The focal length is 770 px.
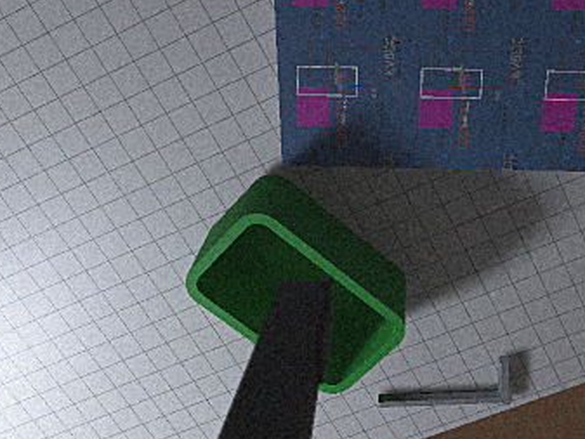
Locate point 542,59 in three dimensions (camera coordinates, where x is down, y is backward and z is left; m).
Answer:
(-0.074, -0.343, -0.116)

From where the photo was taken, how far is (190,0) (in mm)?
371

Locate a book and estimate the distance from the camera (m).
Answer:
(471,35), 0.343 m

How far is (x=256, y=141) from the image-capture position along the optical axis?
0.40 meters

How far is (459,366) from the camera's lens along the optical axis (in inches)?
17.74

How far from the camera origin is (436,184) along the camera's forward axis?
39.8cm

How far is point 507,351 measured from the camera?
441 millimetres

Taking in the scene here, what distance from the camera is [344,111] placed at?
0.37 metres

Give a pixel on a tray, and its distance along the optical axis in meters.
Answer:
(275,261), 0.430 meters

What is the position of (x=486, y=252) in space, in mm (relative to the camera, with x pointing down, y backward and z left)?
(18, -412, -106)

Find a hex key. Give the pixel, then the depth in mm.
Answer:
(457, 396), 454 mm

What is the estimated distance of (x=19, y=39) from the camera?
39.3 centimetres

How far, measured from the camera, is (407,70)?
35.5 centimetres
